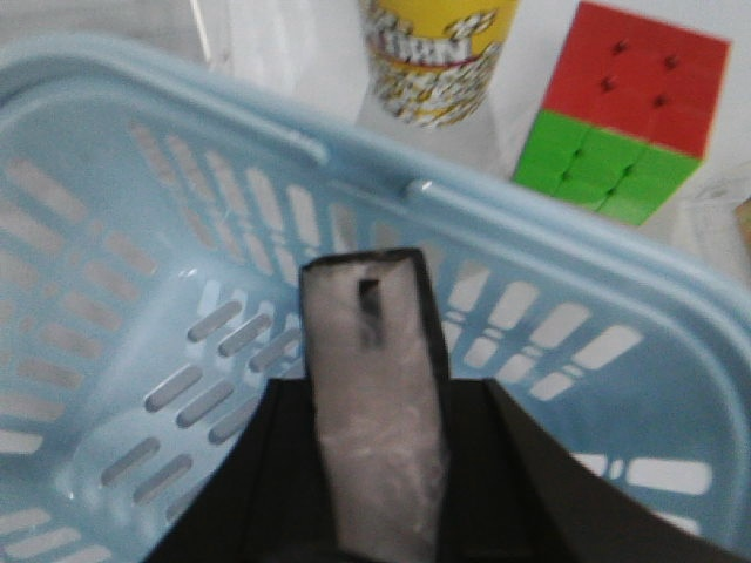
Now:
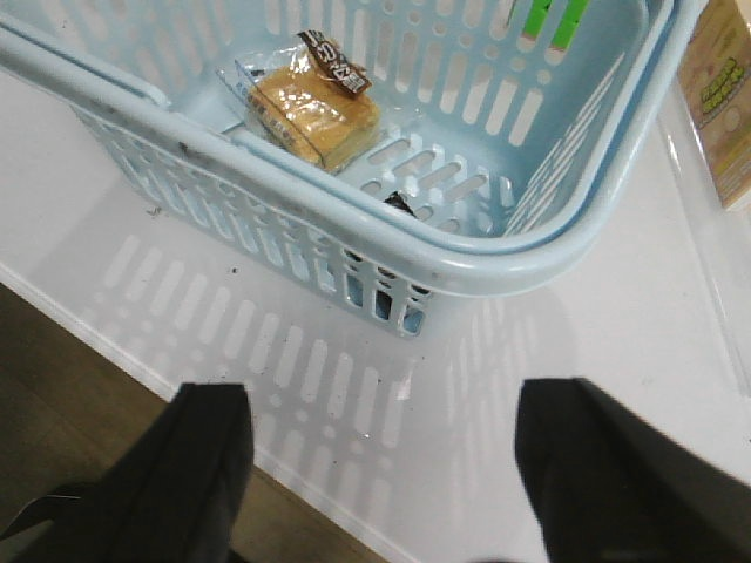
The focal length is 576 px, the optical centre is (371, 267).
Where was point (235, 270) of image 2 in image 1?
out of view
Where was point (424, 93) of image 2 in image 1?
hidden
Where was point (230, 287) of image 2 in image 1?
out of view
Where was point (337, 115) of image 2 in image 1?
hidden
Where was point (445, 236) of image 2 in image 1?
out of view
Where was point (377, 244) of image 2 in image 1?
out of view
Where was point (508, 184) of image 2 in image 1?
hidden
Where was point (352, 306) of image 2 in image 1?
out of view
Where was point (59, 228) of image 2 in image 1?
out of view
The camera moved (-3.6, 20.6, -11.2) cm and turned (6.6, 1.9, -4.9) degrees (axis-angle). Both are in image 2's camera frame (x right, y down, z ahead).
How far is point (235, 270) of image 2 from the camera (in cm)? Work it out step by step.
Same point in image 1: out of view, so can't triangulate
Estimated depth ≈ 40.5 cm
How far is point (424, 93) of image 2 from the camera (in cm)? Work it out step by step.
Same point in image 1: hidden, so can't triangulate
Estimated depth ≈ 43.6 cm
